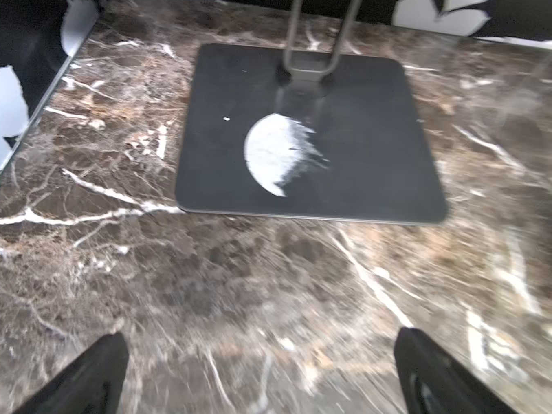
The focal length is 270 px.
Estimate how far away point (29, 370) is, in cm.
18.6
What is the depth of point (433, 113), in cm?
32.6
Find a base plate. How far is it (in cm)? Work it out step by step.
Location: (303, 149)
Edges: (185, 126), (425, 140)
Span in the image = √((425 - 185)² + (140 - 126)²) = 240 px
Actual span ≈ 25.2 cm
Depth = focal length × actual span / span in the image = 270 × 25.2 / 240 = 28.4 cm
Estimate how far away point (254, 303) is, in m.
0.215
